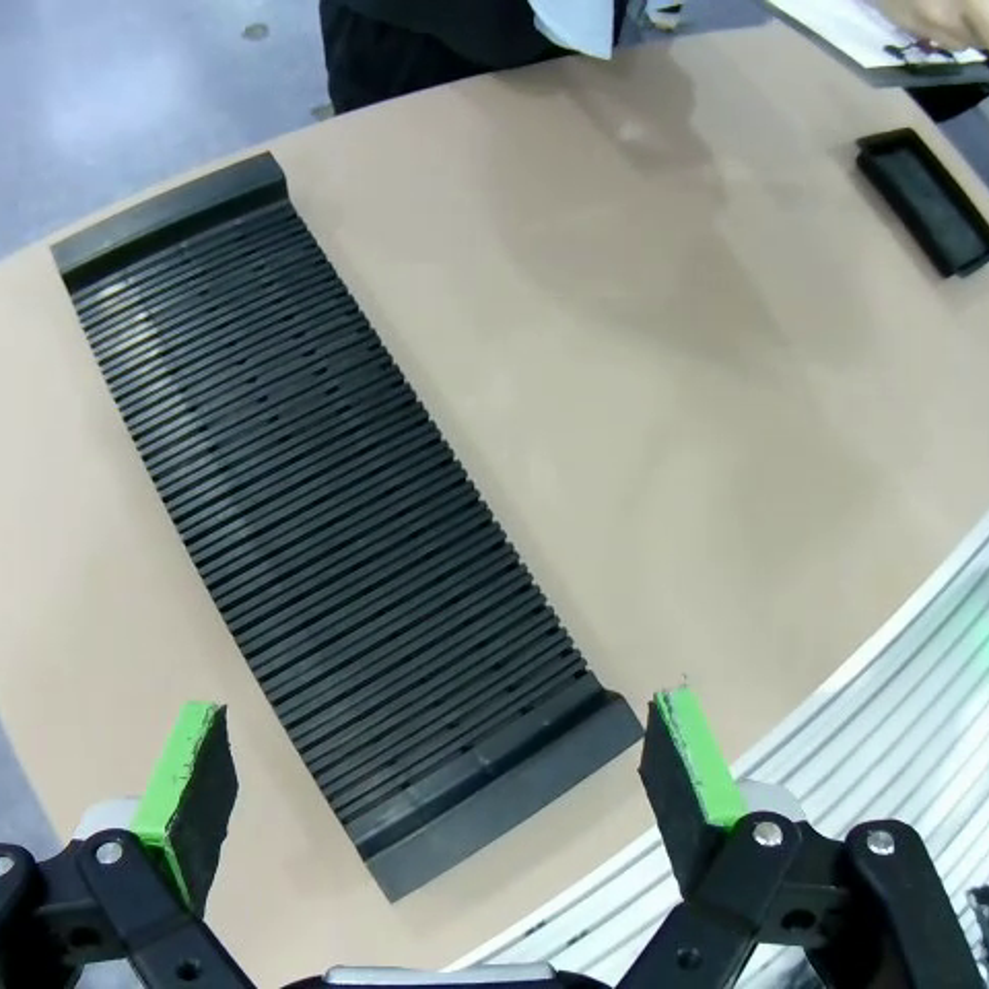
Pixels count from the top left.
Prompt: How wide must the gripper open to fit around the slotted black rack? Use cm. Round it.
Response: I'd put it at 18 cm.

